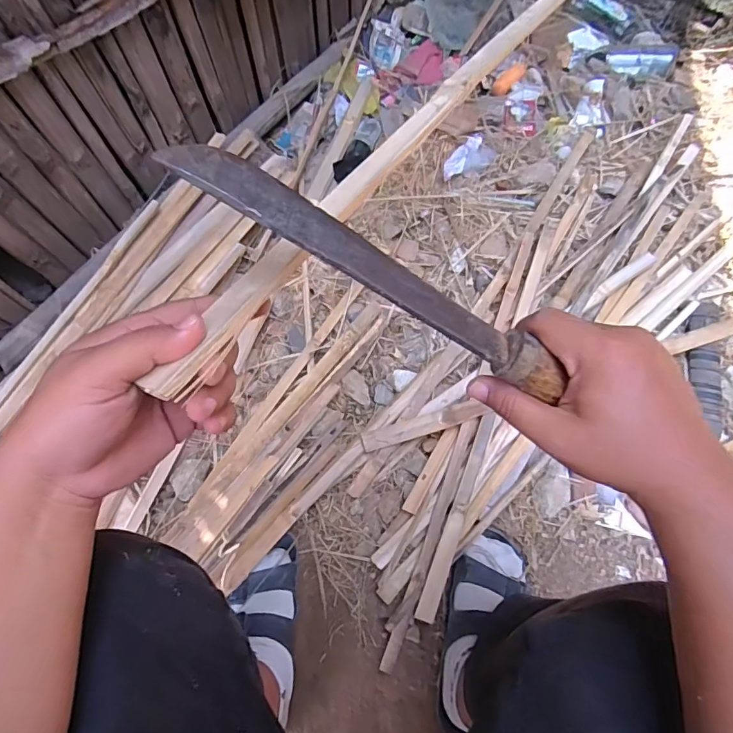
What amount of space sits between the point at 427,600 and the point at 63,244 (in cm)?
79.3

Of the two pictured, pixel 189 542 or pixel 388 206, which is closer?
pixel 189 542

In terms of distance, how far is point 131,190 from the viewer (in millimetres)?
838

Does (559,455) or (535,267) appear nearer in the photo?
(559,455)

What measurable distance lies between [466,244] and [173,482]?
0.654m

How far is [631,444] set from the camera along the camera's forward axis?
0.260m

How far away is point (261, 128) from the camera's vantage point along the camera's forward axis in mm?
970

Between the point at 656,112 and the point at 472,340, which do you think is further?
the point at 656,112

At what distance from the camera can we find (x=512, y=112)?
1037 mm

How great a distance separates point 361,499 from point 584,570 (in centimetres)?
34.4

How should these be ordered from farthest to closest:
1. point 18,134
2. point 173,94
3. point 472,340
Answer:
point 173,94, point 18,134, point 472,340

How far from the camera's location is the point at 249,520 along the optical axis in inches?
27.01

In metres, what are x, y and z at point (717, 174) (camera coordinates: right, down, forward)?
(0.708, -0.387, 0.957)

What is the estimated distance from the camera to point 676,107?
1.039 metres

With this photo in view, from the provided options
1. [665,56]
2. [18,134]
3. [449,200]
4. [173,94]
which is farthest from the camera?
[665,56]

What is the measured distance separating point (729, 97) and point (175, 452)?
1371 mm

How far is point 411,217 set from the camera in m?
0.920

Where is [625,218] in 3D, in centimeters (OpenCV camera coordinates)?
(46.8, -26.8, 85.9)

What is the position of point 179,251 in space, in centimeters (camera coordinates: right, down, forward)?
(-32.7, -20.1, 82.6)

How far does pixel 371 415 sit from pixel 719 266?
68.4 centimetres

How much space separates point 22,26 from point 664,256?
41.21 inches

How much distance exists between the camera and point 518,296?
2.656ft

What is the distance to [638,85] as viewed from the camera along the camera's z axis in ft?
3.576
